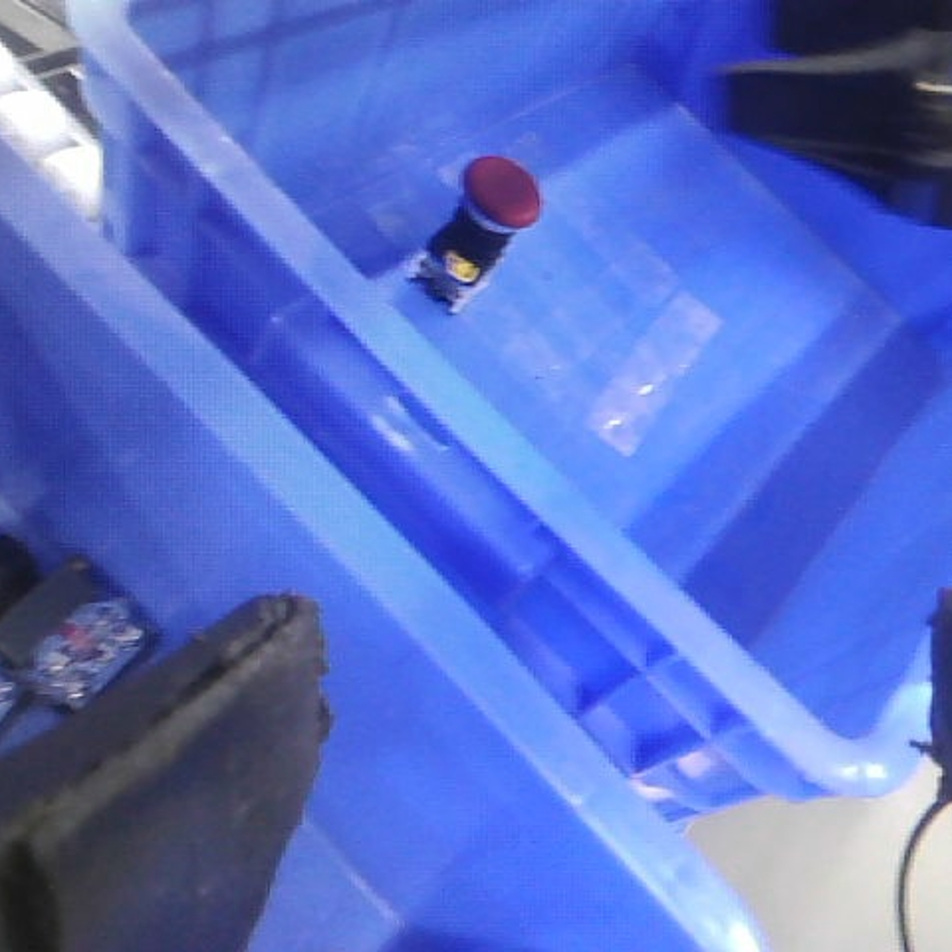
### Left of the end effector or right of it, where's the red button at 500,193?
left

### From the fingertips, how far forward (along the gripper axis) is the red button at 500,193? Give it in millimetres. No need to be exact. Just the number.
348

